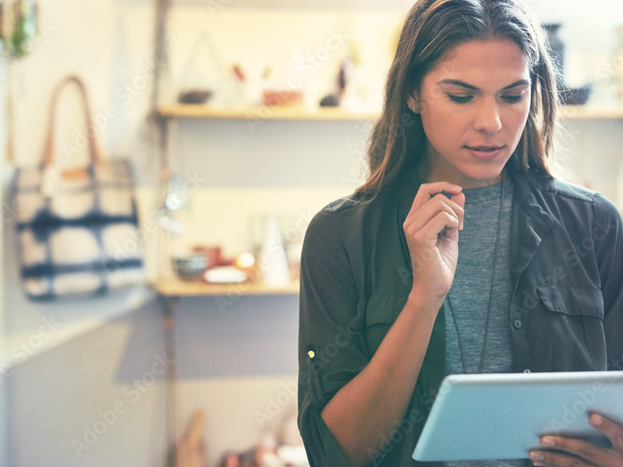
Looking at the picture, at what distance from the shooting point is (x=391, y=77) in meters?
1.15

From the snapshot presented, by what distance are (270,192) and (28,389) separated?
3.94 feet

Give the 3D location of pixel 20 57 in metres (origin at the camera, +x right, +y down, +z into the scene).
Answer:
(-1.01, -0.61, 2.38)

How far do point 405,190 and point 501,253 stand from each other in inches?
7.8

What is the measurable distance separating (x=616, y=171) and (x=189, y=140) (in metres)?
1.80

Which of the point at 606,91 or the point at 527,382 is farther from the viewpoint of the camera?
the point at 606,91

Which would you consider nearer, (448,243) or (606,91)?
(448,243)

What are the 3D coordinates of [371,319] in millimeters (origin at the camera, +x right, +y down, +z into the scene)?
(96, 138, 1069)

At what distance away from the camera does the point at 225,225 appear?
2.74m

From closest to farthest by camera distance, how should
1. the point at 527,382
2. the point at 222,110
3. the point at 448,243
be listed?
the point at 527,382, the point at 448,243, the point at 222,110

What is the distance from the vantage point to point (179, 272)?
8.41 ft

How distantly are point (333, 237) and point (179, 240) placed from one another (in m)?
1.72

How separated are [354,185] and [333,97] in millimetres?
419

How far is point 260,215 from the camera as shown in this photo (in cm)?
275

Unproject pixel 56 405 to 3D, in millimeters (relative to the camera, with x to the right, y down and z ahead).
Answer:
(-986, 665, 2658)

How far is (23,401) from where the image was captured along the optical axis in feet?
8.64

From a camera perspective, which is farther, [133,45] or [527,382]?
[133,45]

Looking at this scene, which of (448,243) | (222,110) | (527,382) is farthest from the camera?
(222,110)

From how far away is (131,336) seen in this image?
107 inches

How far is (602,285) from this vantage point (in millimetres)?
1089

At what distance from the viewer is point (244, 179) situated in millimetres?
2739

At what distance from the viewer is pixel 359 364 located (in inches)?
41.1

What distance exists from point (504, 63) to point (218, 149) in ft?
6.00
